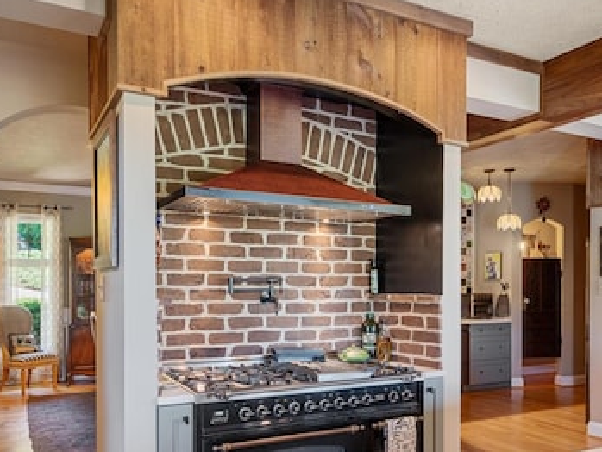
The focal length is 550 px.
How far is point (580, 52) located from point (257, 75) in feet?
6.66

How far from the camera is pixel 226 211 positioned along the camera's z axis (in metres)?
2.77

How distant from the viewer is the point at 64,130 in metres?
5.13

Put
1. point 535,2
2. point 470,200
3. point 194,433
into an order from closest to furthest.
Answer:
1. point 194,433
2. point 535,2
3. point 470,200

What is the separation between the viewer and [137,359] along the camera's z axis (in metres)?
2.11

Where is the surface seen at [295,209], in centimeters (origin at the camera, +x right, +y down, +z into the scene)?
(-3, -8, 276)

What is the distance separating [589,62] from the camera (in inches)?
129

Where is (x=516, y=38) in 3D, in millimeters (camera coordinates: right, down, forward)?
(1206, -1039, 3211)

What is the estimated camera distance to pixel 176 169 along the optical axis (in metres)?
2.74

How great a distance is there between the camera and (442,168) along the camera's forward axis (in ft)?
9.70

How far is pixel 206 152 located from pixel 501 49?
1.85 metres

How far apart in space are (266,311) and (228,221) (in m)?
0.53

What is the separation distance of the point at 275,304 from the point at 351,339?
553mm

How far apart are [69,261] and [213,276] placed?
18.2 ft

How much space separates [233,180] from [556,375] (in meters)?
6.77

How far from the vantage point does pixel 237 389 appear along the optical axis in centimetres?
225

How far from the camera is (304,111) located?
312 cm

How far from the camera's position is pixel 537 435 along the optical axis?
187 inches

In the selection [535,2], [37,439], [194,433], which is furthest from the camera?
[37,439]

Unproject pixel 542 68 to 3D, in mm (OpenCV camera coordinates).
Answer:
(1484, -961, 3516)

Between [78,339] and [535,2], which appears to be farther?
[78,339]

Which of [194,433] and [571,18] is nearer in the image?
[194,433]

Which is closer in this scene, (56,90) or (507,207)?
(56,90)
